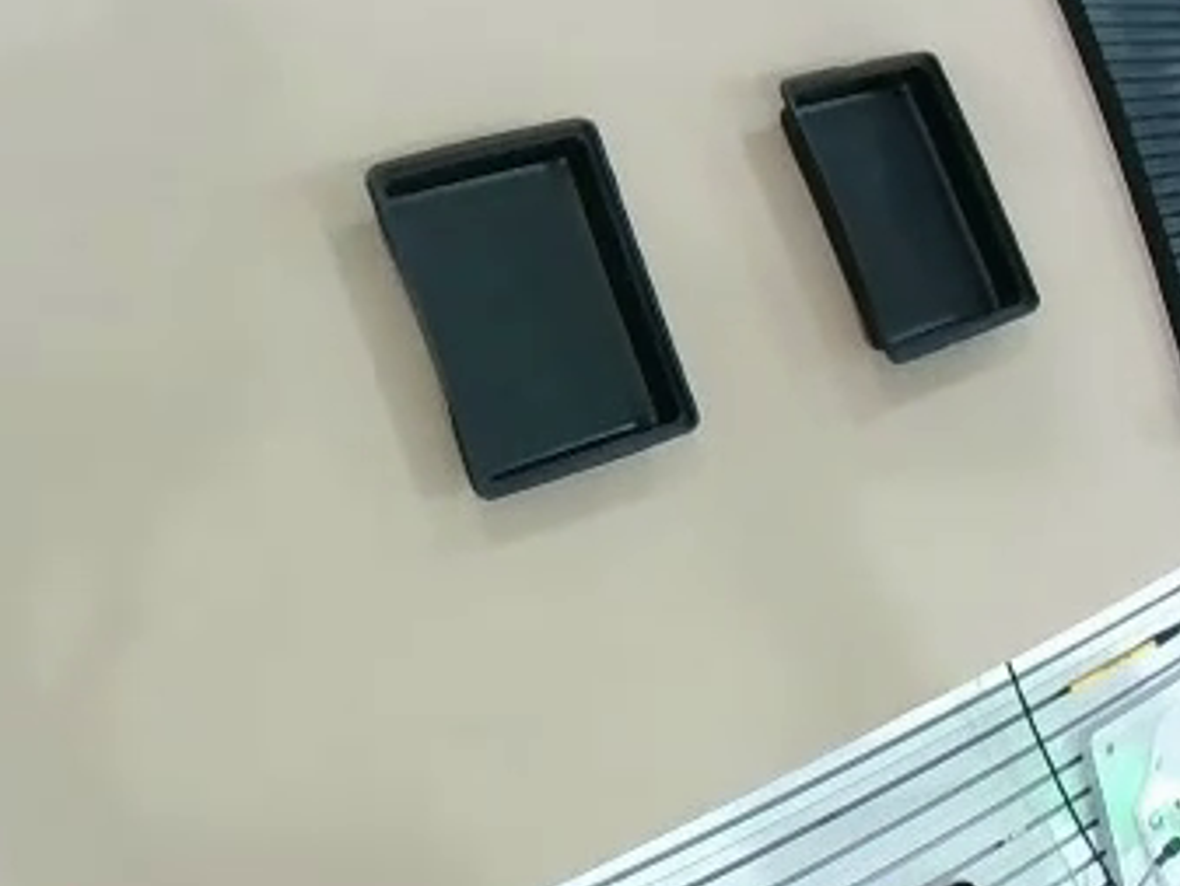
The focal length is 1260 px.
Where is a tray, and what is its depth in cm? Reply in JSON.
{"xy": [505, 225], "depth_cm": 69.2}
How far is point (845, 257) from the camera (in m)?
0.737
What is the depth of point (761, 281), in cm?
74.2
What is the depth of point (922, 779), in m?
0.921
